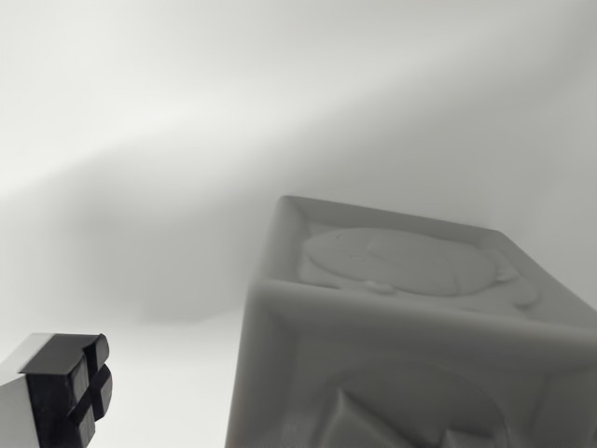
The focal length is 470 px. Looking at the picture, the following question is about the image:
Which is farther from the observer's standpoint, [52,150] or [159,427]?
[159,427]

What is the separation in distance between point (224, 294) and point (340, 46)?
6.5 centimetres

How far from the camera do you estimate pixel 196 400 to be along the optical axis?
0.424 ft

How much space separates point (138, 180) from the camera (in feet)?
0.366

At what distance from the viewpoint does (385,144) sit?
0.108 meters

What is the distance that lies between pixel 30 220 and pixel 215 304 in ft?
0.159

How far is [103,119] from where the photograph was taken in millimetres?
107

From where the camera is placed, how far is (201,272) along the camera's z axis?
118 mm

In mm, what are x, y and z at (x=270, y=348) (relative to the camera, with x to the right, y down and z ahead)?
(-5, 18, 71)

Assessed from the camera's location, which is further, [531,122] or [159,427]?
[159,427]

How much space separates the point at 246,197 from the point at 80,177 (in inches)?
1.53

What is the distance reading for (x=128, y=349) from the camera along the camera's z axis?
0.409 ft

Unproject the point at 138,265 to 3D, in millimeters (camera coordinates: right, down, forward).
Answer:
(-41, 10, 118)

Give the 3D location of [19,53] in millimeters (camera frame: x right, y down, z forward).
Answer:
(-62, -37, 103)

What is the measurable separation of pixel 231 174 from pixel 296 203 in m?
0.017

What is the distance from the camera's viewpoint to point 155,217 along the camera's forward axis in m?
0.114

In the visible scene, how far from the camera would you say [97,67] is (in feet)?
0.342

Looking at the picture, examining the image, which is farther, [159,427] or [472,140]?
[159,427]

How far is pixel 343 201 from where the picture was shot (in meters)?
0.112
